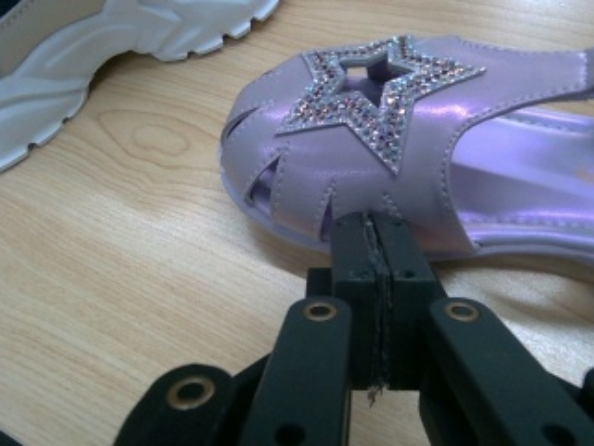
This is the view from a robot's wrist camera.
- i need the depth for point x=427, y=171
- 0.103 meters
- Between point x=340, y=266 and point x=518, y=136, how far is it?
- 0.082 meters
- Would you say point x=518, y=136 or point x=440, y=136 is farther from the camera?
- point x=518, y=136
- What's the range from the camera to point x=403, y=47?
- 0.093 meters
